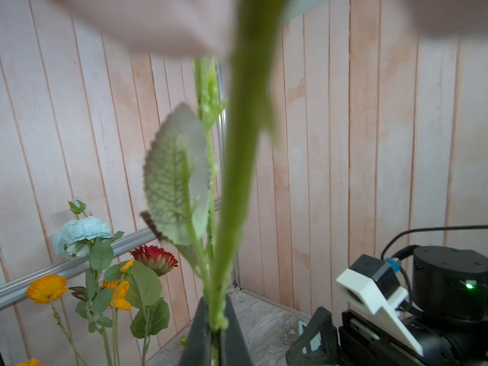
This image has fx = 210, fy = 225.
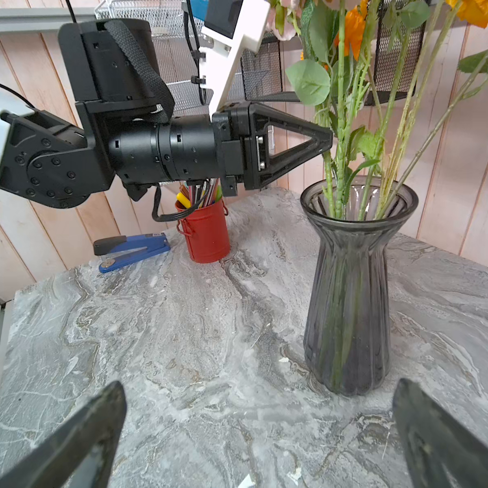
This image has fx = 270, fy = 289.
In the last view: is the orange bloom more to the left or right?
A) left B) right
B
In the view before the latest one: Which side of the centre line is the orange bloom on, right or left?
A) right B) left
B
